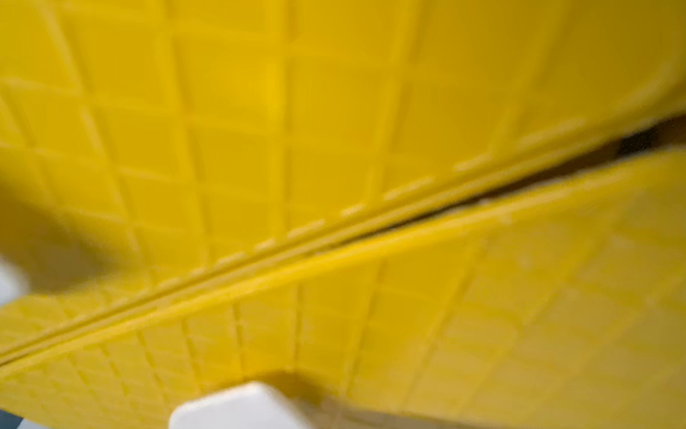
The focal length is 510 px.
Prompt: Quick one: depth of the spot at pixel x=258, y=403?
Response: Depth: 93 millimetres.

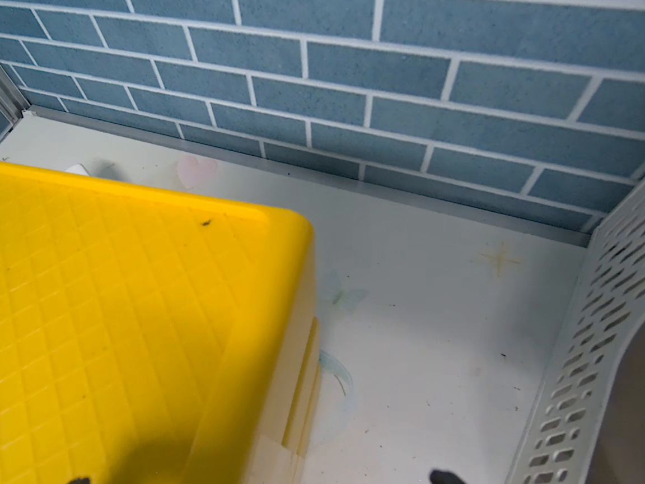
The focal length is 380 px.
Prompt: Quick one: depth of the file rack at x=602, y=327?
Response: Depth: 290 millimetres.

